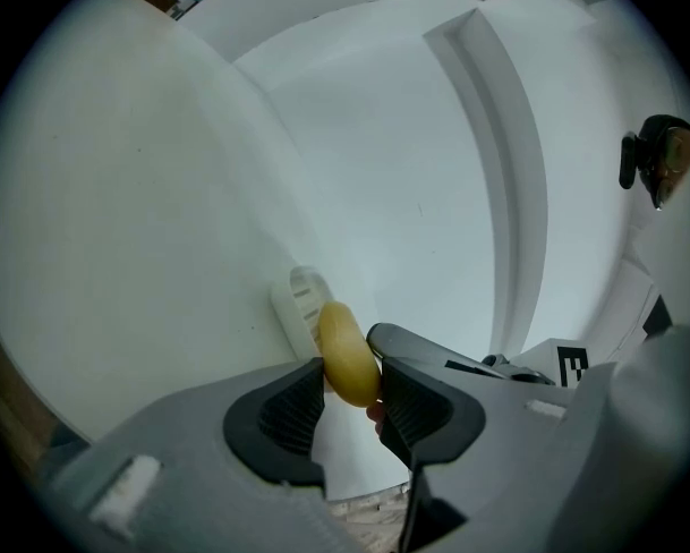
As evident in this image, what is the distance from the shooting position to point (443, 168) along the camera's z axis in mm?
458

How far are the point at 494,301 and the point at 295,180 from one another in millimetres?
1041

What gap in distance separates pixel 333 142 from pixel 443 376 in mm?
582

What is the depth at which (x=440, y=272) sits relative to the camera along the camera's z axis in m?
0.644

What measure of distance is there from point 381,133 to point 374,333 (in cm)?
56.3

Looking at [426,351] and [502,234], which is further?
[502,234]

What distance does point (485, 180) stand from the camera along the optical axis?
463 millimetres

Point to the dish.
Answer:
[300, 304]

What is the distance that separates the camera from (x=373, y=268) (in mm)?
634

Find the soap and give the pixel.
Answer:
[347,355]

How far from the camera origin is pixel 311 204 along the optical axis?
350 millimetres

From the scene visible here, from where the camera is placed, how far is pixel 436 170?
1.521 feet

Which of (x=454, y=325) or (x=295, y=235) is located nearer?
(x=295, y=235)

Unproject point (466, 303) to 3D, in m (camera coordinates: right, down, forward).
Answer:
(0.592, 0.130, 0.727)

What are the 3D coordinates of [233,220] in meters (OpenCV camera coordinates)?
(-0.091, -0.046, 0.123)

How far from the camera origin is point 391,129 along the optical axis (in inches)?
16.13

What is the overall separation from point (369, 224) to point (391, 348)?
503 millimetres

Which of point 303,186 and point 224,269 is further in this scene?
point 303,186

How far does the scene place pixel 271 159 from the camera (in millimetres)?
233
